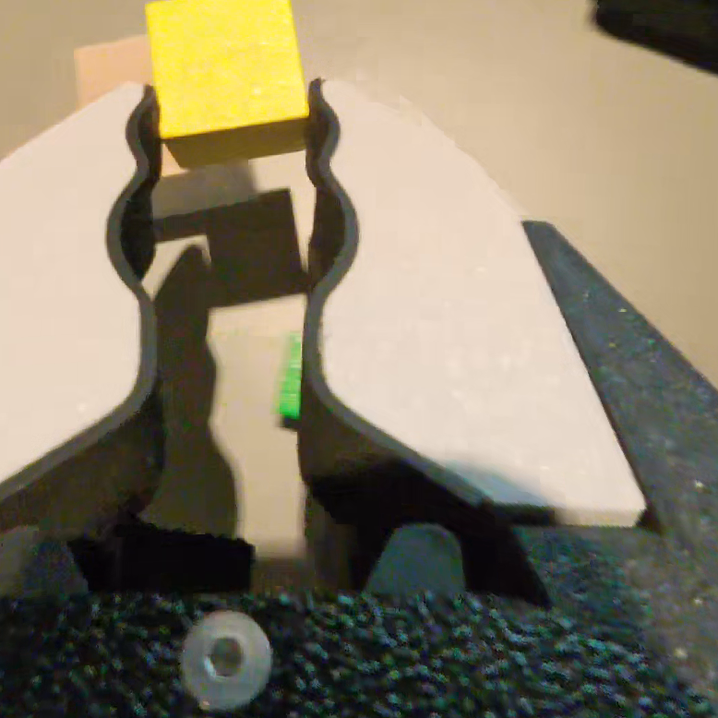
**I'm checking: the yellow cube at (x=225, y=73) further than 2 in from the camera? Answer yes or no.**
Yes.

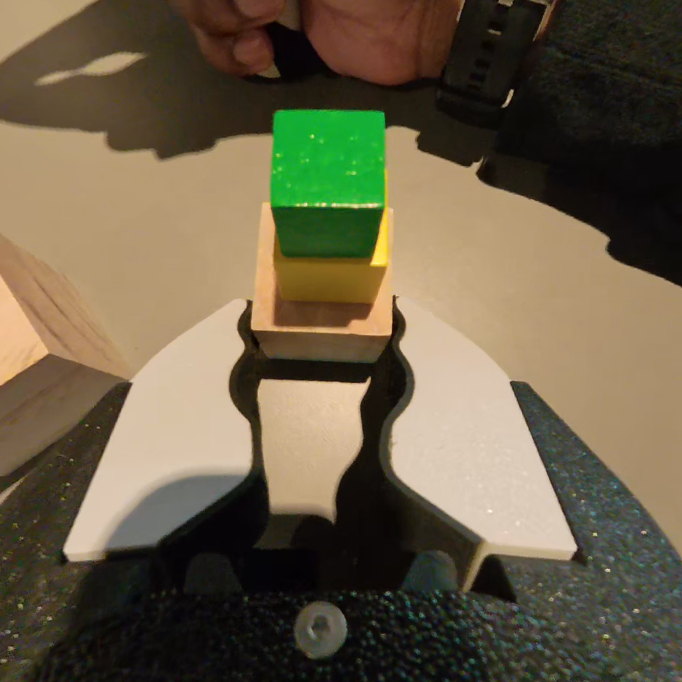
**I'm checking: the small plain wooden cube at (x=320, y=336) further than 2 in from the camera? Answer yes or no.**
Yes.

